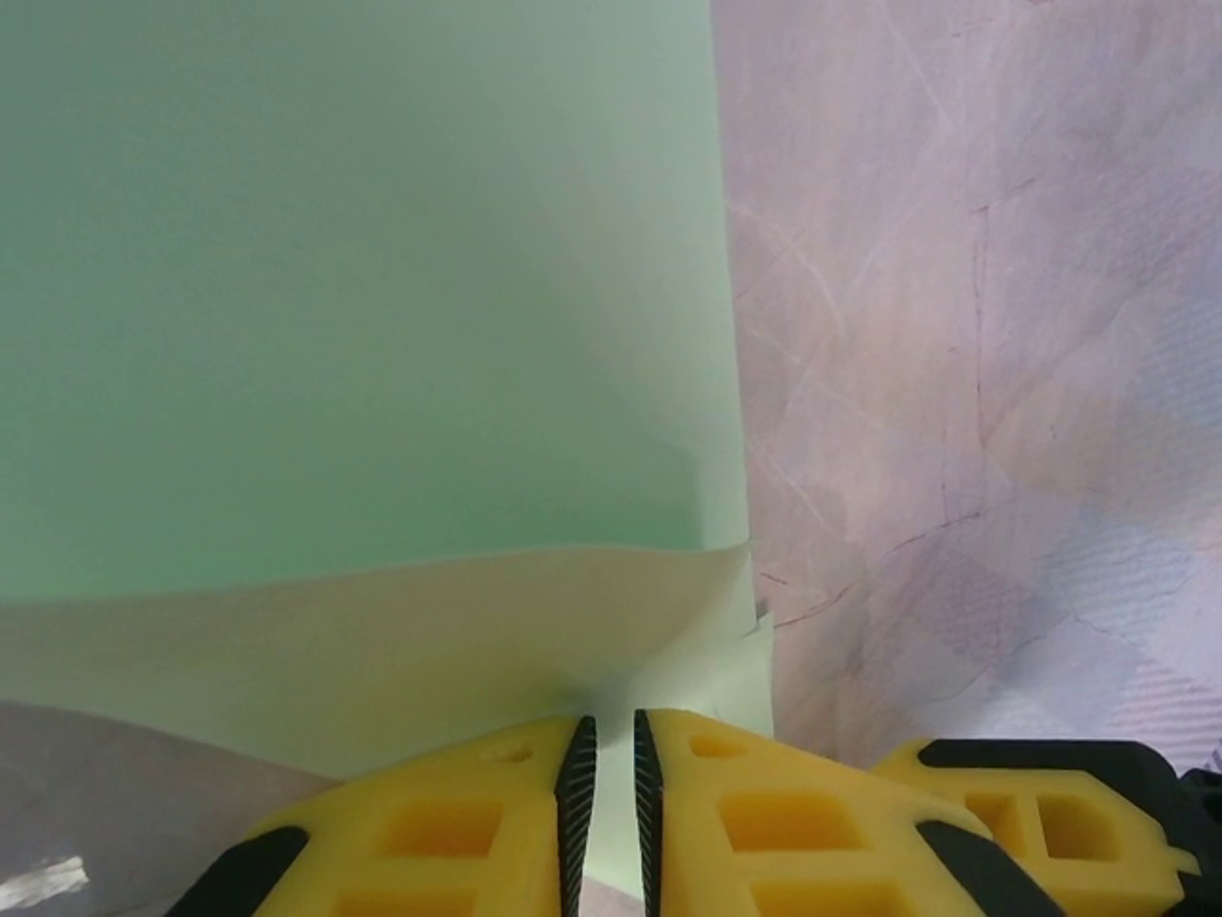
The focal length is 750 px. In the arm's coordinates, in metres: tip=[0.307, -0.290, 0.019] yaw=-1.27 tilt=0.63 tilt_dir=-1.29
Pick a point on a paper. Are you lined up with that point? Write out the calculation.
Paper: at (344, 344)
Where the gripper would land if lowered straight down: (601, 739)
Gap right in the image ~ -0.024 m
Gap up in the image ~ 0.055 m
Image right, in the arm's axes = (cos(yaw), sin(yaw)) = (cos(-1.27), sin(-1.27)) = (0.296, -0.955)
Image up, in the arm's axes = (-sin(yaw), cos(yaw)) = (0.955, 0.296)
Move = gap right * image right + gap up * image up = -0.024 * (0.296, -0.955) + 0.055 * (0.955, 0.296) = (0.045, 0.039) m
New position = tip + move = (0.307, -0.290) + (0.045, 0.039) = (0.352, -0.251) m
Length of the move = sqrt(0.045**2 + 0.039**2) = 0.060 m
Lined up (within 0.02 m)? 0.060 >= 0.02, so no
